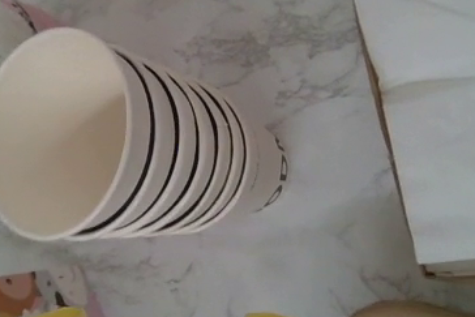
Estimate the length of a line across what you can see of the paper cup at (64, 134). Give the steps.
True size: about 8.5 cm
Opposite edges: (64, 29), (64, 235)
Apparent size = 235 - 29 = 206 px
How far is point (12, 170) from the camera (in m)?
0.239
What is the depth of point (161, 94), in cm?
21.9
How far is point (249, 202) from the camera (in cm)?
30.9
